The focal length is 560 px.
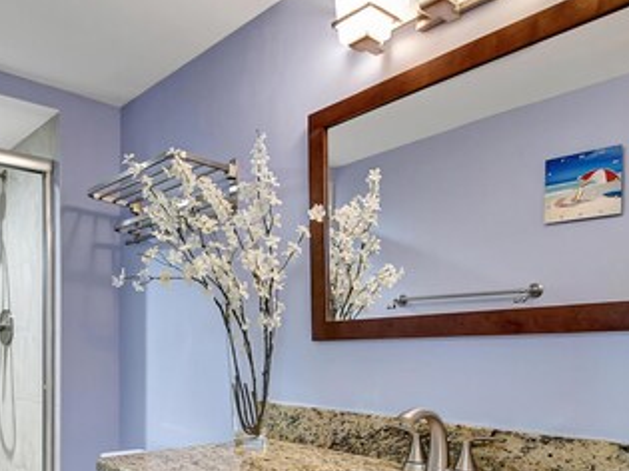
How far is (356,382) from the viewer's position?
1.50 metres

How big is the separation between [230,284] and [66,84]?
1349mm

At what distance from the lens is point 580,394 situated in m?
1.17

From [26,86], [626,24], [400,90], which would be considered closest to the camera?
[626,24]

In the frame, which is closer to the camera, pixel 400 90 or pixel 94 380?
pixel 400 90

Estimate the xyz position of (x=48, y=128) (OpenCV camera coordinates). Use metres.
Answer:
(-1.18, -0.48, 2.38)

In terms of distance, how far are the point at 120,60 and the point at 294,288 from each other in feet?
3.80

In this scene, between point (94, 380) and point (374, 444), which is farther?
point (94, 380)

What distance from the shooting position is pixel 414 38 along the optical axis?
153 centimetres

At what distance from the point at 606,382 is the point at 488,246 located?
354 mm

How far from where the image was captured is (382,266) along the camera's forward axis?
150 centimetres

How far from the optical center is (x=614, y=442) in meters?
1.11

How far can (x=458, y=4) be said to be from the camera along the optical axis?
55.8 inches

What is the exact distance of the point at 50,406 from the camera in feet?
6.99

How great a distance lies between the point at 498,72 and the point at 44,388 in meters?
1.98

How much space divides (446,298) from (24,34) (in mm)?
1644

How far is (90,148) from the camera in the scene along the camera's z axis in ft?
7.83

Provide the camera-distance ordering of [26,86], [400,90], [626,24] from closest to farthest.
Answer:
[626,24] → [400,90] → [26,86]

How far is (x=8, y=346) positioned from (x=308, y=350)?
1769 mm

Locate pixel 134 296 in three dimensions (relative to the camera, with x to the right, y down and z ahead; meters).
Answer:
(-0.77, 0.26, 2.29)

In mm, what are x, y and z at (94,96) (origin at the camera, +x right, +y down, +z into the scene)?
(-971, -612, 2412)

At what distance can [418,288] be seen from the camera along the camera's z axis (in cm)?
143

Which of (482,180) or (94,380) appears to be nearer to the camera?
(482,180)
